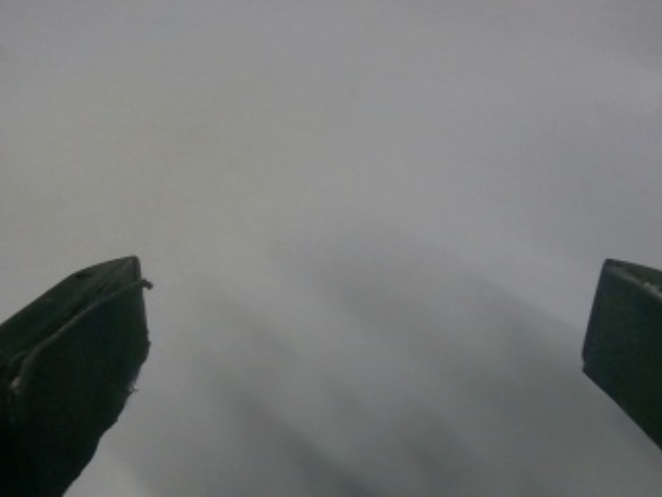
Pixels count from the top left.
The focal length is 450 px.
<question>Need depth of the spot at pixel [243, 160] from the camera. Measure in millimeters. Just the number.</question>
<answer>207</answer>
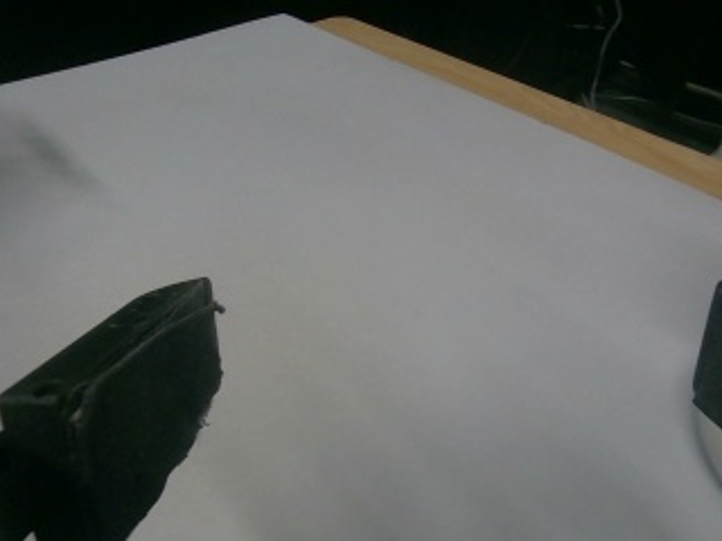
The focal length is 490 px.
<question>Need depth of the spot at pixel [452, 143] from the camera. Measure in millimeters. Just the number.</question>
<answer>408</answer>
